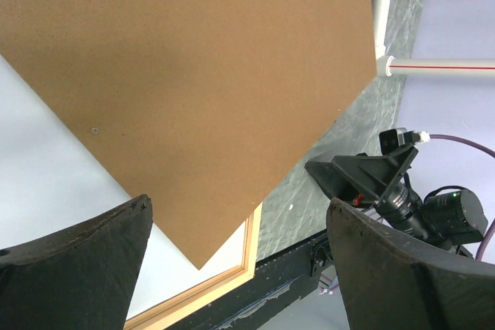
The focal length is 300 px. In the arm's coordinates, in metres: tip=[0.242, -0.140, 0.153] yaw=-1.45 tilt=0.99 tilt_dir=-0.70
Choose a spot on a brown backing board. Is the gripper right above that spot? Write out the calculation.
Brown backing board: at (210, 84)
Where the gripper would land: (120, 157)
Offset right in the picture ≈ 0.085 m
Offset up in the picture ≈ 0.055 m
Picture right, in the arm's axes = (cos(yaw), sin(yaw)) = (cos(-1.45), sin(-1.45)) = (0.121, -0.993)
Picture up, in the arm's axes = (-sin(yaw), cos(yaw)) = (0.993, 0.121)
Move = offset right × picture right + offset up × picture up = 0.085 × (0.121, -0.993) + 0.055 × (0.993, 0.121) = (0.065, -0.078) m
Goal = tip + move = (0.242, -0.140) + (0.065, -0.078) = (0.307, -0.218) m
Length of the move = √(0.065² + (-0.078)²) = 0.102 m
Lined up (within 0.02 m)? 0.102 ≥ 0.02, so no
